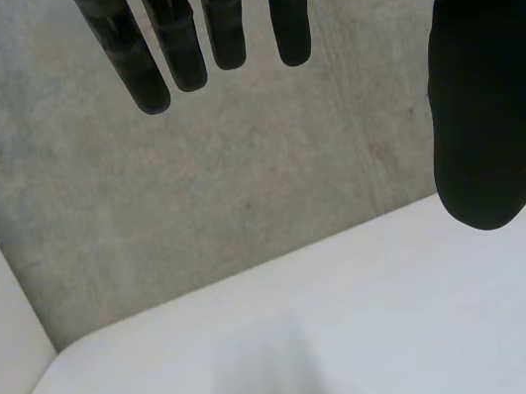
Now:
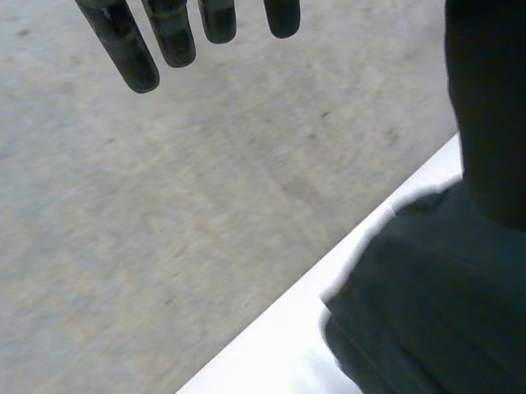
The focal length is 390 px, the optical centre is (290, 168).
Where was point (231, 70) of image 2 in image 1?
[362, 29]
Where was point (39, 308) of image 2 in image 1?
[153, 175]
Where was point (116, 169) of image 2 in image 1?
[242, 85]
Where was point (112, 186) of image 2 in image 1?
[234, 98]
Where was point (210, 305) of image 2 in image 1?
[279, 220]
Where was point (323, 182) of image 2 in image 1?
[404, 153]
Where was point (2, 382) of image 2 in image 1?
[115, 219]
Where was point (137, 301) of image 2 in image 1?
[225, 196]
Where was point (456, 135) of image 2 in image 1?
out of view
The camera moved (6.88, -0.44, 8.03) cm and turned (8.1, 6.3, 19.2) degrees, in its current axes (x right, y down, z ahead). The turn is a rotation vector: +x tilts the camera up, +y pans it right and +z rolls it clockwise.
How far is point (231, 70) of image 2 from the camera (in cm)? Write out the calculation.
Same point in image 1: (362, 29)
Lens distortion: small
With the camera's turn undone = (362, 29) rotated by (-8.1, -6.3, -19.2) degrees = (279, 80)
Disparity in x = 279 − 231 = 48 px
Pixels from centre = 279 − 290 = -11 px
Depth = (focal length × move right − pixels from centre × move ahead) ÷ disparity = (390 × 6.88 − (-11) × 8.03) ÷ 48 = (2683.2 − (-88.33)) ÷ 48 = 2771.53 ÷ 48 = 57.7 cm
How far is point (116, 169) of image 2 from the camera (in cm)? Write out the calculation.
Same point in image 1: (242, 85)
Lens distortion: small
With the camera's turn undone = (242, 85) rotated by (-8.1, -6.3, -19.2) degrees = (184, 167)
Disparity in x = 184 − 116 = 68 px
Pixels from centre = 184 − 290 = -106 px
Depth = (focal length × move right − pixels from centre × move ahead) ÷ disparity = (390 × 6.88 − (-106) × 8.03) ÷ 68 = (2683.2 − (-851.18)) ÷ 68 = 3534.38 ÷ 68 = 52.0 cm
